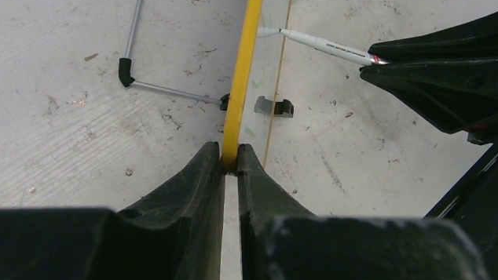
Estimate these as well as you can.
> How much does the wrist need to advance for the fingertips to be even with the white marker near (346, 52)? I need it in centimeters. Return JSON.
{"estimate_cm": 12.1}
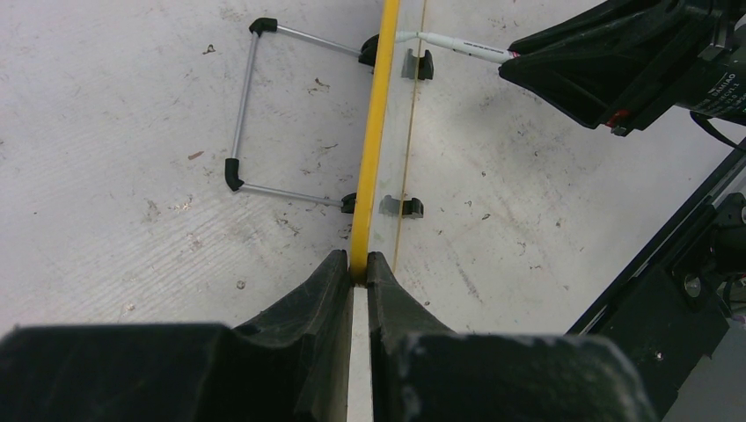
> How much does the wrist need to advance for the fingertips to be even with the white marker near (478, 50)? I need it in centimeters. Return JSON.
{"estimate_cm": 19.9}
